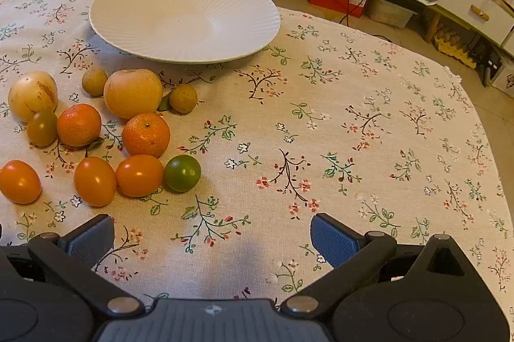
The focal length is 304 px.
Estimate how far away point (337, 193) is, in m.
0.24
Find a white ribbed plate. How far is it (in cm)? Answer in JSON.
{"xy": [134, 4], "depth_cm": 33.2}
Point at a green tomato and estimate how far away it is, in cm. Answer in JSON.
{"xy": [182, 173], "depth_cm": 22.0}
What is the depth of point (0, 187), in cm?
19.4
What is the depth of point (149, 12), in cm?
33.9
